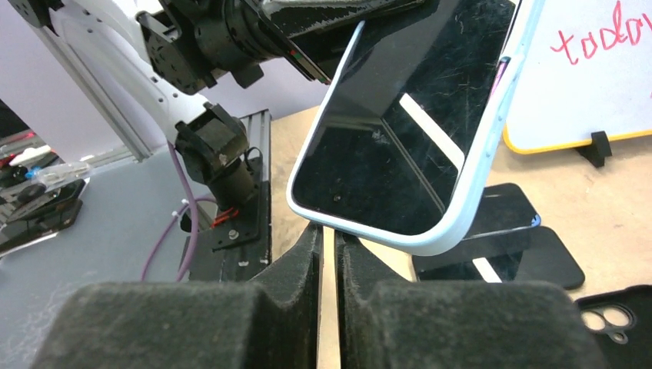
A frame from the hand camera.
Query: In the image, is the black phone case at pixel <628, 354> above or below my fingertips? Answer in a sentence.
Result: In the image, the black phone case at pixel <628, 354> is below the fingertips.
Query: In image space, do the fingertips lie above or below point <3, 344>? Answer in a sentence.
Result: In the picture, the fingertips are above point <3, 344>.
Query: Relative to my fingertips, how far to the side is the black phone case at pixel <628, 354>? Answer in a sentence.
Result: Laterally, the black phone case at pixel <628, 354> lies away from the gripper tips by 22.4 cm right.
